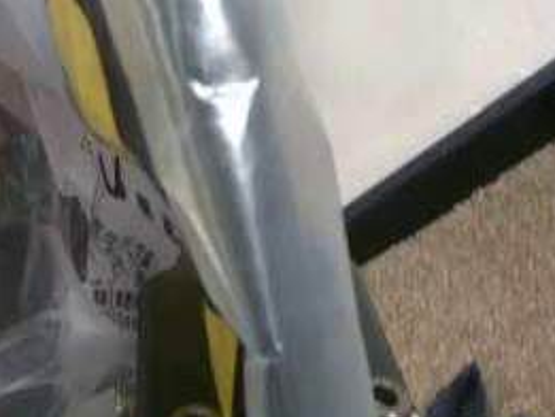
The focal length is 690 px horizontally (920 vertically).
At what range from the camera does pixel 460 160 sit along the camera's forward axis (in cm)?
53.1

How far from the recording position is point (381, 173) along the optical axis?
536 mm

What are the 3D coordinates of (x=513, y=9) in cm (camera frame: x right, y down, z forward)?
(14.5, -9.4, 46.9)

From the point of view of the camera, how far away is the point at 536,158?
0.530 meters

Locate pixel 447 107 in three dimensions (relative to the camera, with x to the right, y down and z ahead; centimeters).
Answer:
(11.5, -5.2, 50.8)

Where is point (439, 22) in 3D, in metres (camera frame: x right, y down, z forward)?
(0.100, -0.089, 0.467)

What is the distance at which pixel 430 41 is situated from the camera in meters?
0.475

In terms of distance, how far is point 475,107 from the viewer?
51.0 centimetres

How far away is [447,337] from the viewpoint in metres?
0.518

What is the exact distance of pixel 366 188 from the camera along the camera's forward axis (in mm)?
545

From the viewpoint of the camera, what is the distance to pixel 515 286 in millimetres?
504

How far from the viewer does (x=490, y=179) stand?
542 millimetres
